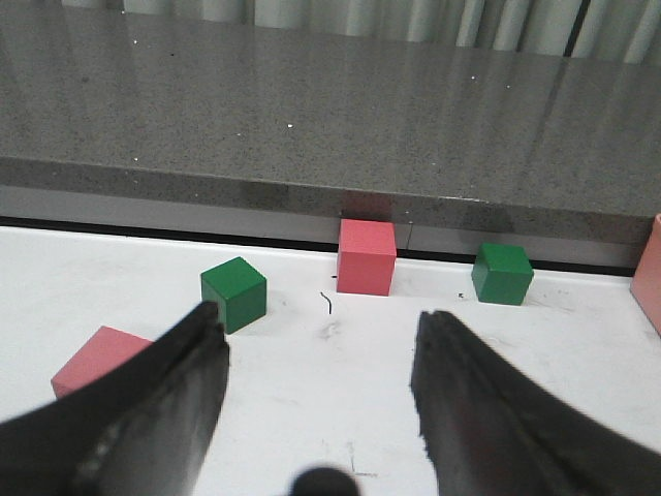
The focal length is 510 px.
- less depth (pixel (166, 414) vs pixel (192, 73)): pixel (166, 414)
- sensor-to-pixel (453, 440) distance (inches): 3.8
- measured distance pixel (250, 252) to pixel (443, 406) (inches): 20.5
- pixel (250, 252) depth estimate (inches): 24.0
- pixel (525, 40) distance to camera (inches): 43.9
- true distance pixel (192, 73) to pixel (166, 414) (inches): 31.8
